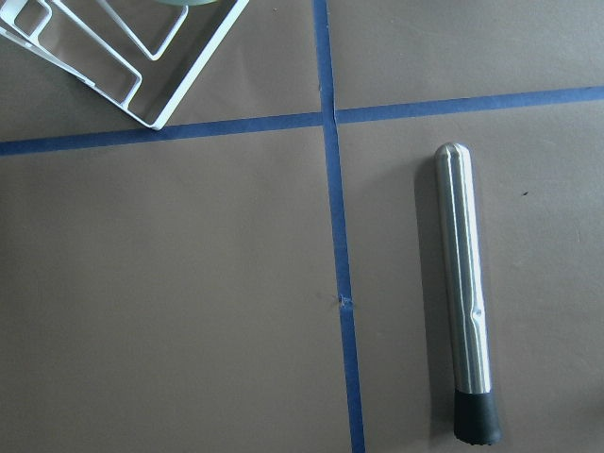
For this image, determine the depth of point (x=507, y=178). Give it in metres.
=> It's 0.32 m away.
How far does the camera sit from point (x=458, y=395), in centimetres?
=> Its depth is about 31 cm.
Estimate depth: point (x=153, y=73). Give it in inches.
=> I'd say 12 in.
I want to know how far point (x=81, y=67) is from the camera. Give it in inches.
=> I'd estimate 12 in.
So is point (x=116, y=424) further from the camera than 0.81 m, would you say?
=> no
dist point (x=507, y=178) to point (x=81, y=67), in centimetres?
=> Close to 32 cm.
